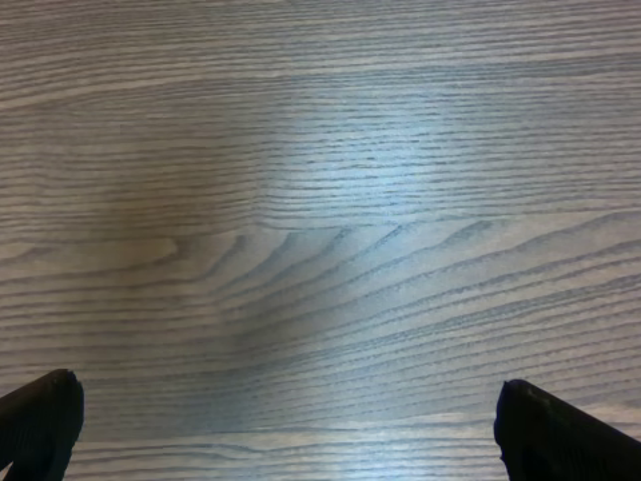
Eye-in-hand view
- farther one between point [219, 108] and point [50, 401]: point [219, 108]
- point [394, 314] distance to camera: 10.4 inches
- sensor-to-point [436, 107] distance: 10.1 inches
